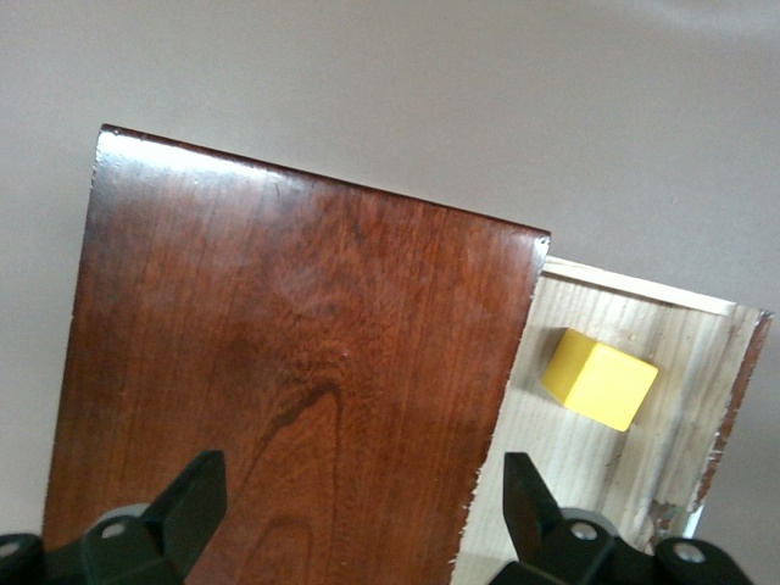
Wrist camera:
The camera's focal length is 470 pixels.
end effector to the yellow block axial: 14.9 centimeters
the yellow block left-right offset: right 14.6 centimeters
